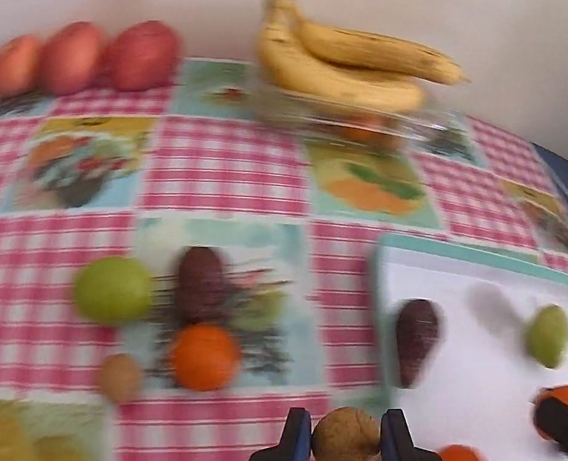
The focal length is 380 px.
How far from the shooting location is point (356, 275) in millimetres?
257

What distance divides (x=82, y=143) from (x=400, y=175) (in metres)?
0.281

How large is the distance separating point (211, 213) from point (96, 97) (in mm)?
208

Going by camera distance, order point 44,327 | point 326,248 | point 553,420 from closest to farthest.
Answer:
point 553,420
point 44,327
point 326,248

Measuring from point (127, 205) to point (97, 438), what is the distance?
0.153m

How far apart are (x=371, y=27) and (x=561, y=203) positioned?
1.124 ft

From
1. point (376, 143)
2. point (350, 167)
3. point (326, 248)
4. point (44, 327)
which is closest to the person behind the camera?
point (44, 327)

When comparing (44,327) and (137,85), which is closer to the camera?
(44,327)

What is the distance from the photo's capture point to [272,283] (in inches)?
9.44

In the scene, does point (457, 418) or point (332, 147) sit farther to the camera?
point (332, 147)

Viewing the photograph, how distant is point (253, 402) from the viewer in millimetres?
189

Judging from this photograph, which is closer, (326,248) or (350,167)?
(326,248)

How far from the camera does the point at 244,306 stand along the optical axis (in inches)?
8.90

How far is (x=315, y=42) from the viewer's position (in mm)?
309

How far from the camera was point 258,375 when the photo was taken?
0.656ft

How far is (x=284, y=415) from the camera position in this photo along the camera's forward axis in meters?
0.187

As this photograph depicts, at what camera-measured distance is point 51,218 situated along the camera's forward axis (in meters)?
0.234

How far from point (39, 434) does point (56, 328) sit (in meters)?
0.063

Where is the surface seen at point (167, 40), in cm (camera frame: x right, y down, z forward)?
(-11.7, -19.2, 32.7)

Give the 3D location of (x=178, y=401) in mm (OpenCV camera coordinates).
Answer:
(-59, 88, 182)

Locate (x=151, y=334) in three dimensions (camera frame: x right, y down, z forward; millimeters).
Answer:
(-78, 56, 203)

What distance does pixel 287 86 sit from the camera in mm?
291
